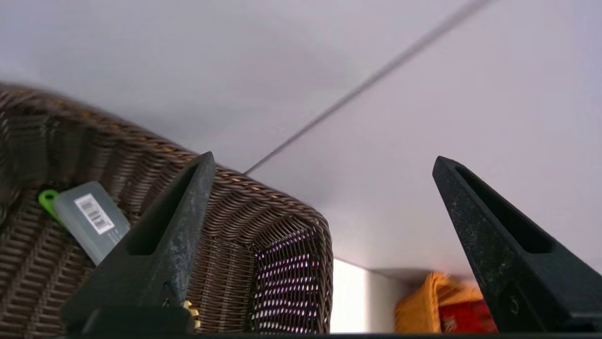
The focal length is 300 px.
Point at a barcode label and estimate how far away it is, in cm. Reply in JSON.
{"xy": [86, 203], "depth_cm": 25.5}
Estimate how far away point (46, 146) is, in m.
0.231
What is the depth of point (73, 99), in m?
0.218
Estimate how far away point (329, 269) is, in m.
0.306
